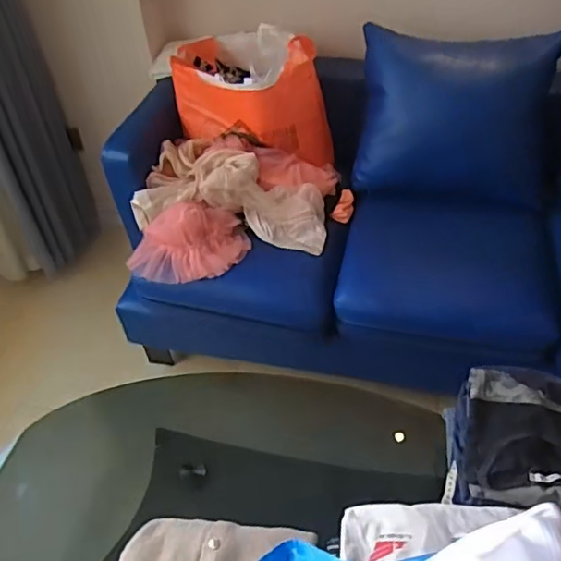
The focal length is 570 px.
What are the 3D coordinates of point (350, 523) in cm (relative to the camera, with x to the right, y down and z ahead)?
(9.9, 34.1, 79.3)

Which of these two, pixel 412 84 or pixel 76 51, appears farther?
pixel 76 51

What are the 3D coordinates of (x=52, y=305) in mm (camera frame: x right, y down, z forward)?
(-910, 100, 2277)

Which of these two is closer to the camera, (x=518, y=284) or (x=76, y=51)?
(x=518, y=284)

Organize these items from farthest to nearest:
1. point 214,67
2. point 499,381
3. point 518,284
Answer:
1. point 214,67
2. point 518,284
3. point 499,381

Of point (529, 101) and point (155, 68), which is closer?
point (529, 101)

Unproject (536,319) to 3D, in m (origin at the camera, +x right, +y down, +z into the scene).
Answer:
(0.576, 0.087, 1.270)

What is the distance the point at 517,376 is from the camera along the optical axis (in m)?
0.88

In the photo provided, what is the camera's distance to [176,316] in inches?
59.57

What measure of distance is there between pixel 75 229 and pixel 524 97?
1.50 metres

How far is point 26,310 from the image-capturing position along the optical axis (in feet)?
7.32

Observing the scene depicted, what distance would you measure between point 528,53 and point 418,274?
0.62m

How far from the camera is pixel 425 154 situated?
151.5cm

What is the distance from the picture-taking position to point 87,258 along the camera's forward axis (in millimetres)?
2339

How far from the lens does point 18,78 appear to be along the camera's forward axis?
5.594ft

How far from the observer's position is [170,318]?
1521 millimetres

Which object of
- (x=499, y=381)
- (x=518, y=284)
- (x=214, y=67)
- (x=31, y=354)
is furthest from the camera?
(x=31, y=354)

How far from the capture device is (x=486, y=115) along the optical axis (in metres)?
1.43

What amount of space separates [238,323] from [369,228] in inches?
16.49

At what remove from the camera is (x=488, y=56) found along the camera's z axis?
142.2 cm

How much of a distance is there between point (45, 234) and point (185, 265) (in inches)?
31.51

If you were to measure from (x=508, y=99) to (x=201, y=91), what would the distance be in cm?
78.8

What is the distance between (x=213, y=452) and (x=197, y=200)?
677 millimetres
